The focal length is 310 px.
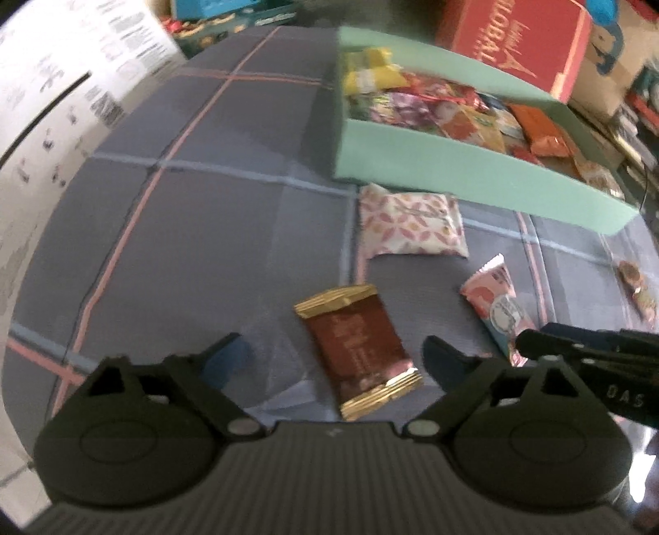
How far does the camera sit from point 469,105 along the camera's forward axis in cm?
31.8

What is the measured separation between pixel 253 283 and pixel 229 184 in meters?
0.08

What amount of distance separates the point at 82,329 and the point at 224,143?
185 millimetres

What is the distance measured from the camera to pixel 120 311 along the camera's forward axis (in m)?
0.15

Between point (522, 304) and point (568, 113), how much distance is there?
0.39 metres

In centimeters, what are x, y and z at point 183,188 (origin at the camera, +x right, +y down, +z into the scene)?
(-11.2, -5.7, 20.7)

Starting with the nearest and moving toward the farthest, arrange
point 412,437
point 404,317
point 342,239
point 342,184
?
point 412,437 < point 404,317 < point 342,239 < point 342,184

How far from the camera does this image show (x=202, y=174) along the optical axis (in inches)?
8.54

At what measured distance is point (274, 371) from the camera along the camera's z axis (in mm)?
155

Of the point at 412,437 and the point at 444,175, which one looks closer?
the point at 412,437

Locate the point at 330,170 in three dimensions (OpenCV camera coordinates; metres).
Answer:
(-0.002, -0.074, 0.238)

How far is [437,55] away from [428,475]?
0.45 meters

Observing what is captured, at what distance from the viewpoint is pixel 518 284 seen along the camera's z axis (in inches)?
8.37

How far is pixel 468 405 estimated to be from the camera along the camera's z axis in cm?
6.7

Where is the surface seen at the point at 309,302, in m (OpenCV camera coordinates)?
(-0.013, 0.022, 0.173)

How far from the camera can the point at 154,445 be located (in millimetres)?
47

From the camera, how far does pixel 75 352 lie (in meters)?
0.13

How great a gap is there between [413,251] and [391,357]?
0.08m

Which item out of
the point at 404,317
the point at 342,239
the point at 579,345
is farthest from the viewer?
the point at 342,239

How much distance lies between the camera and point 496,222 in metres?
0.24

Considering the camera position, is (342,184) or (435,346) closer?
(435,346)

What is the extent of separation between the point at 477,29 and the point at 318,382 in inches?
28.57

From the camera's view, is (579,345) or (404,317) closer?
(579,345)
